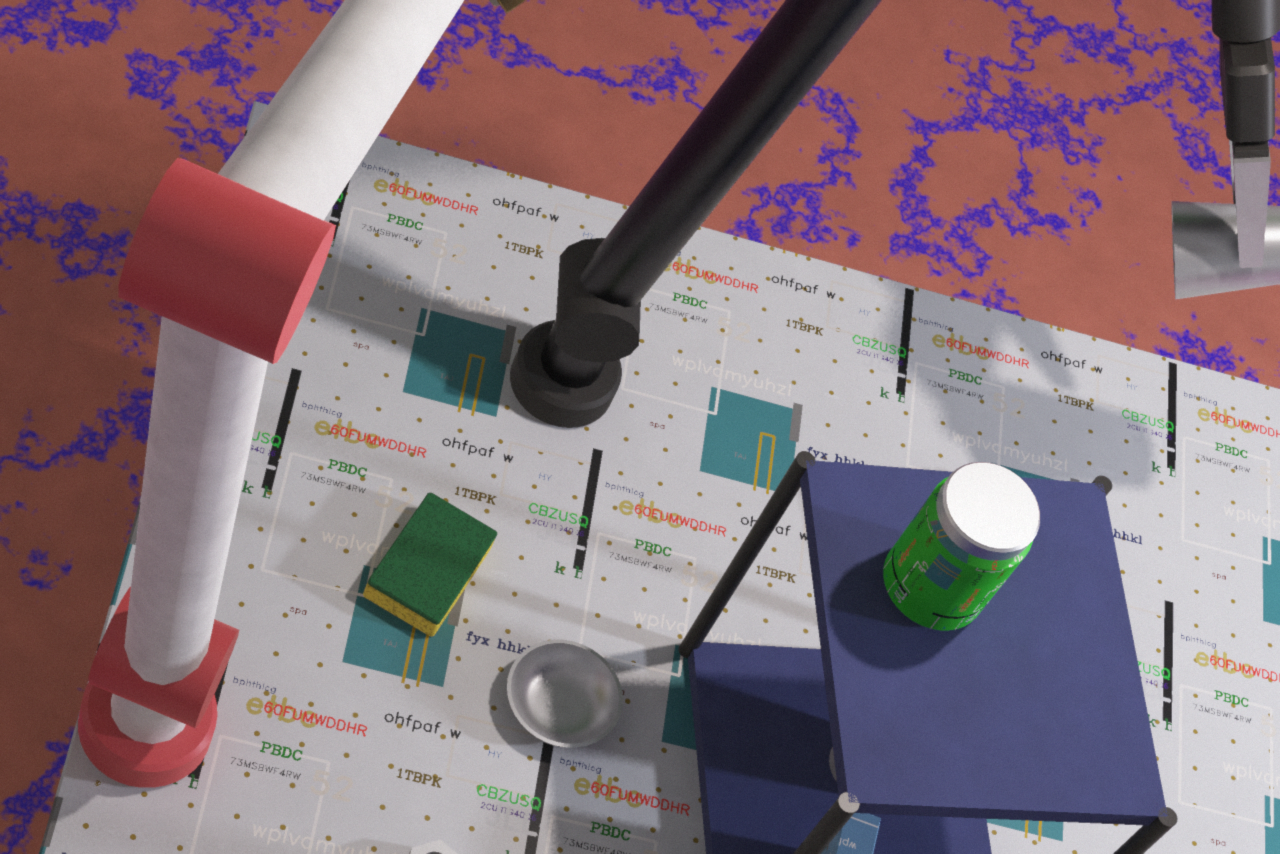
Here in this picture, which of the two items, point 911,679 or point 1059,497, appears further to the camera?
point 1059,497

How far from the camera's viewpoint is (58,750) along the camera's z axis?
254.5cm

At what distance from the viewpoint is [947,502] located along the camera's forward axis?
166.9cm

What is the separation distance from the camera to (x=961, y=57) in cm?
338.3

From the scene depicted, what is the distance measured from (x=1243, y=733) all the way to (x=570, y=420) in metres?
0.608

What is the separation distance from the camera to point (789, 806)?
196.4 cm

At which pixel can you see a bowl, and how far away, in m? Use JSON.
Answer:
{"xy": [564, 693], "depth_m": 1.977}

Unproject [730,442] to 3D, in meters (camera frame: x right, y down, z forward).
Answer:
(0.075, 0.013, 2.147)

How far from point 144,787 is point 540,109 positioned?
146.5 cm

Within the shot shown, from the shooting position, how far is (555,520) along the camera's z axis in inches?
81.15

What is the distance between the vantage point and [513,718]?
1.958 metres

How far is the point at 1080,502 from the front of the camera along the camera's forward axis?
184.1 centimetres

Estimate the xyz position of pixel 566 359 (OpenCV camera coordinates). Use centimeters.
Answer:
(-5.8, -5.3, 206.2)

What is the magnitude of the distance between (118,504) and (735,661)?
3.043 ft

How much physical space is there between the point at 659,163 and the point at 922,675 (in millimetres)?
1510

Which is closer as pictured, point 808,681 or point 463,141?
point 808,681

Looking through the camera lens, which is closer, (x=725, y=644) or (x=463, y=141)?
(x=725, y=644)

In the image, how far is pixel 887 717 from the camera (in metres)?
1.703
